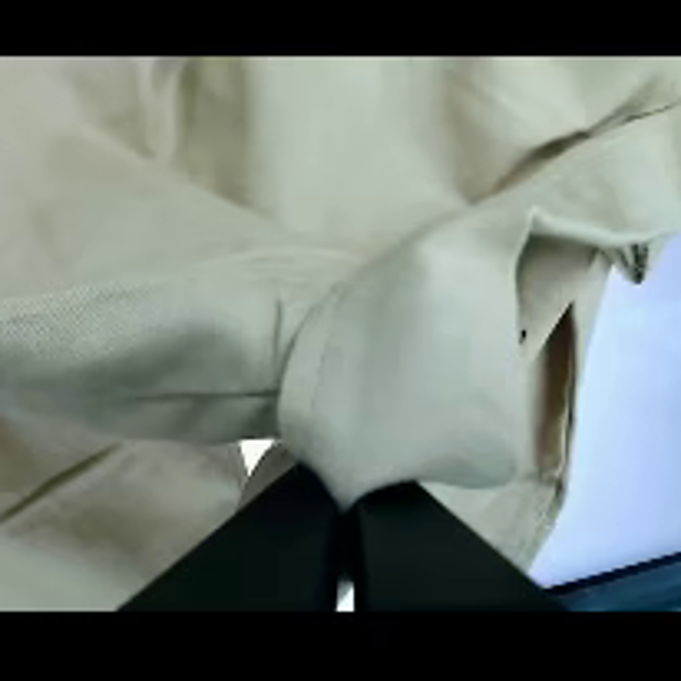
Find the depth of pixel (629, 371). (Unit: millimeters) The camera sees pixel (629, 371) at a depth of 352 mm.
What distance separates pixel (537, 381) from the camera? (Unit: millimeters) Along the camera's viewing axis, pixel (537, 381) is 335 mm out.
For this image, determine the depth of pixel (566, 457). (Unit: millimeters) The camera sees pixel (566, 457) at a depth of 339 mm.
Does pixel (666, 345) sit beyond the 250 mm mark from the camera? Yes
